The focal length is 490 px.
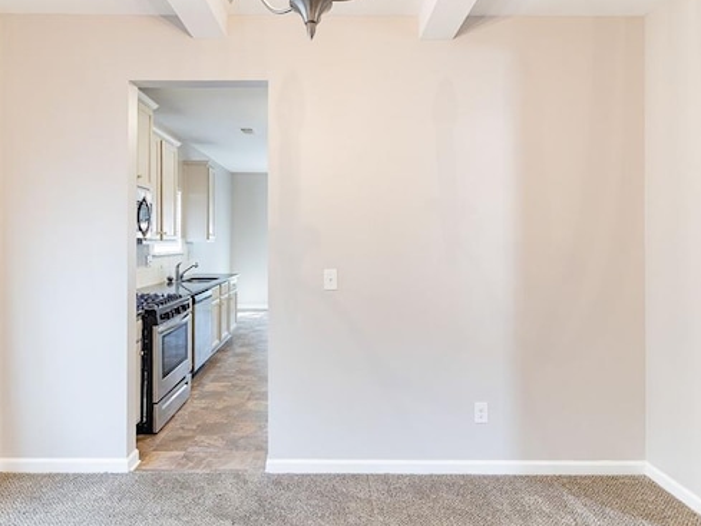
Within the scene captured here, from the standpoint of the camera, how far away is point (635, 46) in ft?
9.16

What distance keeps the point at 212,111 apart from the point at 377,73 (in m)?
2.32

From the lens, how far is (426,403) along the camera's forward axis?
279 cm

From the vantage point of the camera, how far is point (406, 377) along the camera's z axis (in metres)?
2.79

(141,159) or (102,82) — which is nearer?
(102,82)

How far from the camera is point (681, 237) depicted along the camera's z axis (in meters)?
2.53

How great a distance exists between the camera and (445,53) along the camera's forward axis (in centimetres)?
277

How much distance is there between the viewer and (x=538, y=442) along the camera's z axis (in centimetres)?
281

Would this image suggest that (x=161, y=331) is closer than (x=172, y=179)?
Yes

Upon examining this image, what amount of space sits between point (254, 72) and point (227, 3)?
368mm

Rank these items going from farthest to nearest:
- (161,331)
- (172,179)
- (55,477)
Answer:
(172,179) > (161,331) > (55,477)

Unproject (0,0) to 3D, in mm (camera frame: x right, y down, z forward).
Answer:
(-1872, -1403, 2528)

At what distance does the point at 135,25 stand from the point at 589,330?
3100 millimetres

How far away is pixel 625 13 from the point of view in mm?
2754

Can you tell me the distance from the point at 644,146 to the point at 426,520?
2313 mm

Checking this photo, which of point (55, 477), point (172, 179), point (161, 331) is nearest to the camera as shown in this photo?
point (55, 477)

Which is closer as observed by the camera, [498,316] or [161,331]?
[498,316]

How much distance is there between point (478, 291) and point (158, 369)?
2.21 m

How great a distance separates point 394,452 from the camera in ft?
9.13

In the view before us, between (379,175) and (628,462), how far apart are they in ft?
7.05

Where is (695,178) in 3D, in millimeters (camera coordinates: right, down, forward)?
(1681, -413, 2436)

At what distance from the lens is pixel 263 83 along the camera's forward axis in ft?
9.16

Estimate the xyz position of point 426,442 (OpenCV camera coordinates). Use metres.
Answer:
(0.43, 1.02, 2.79)
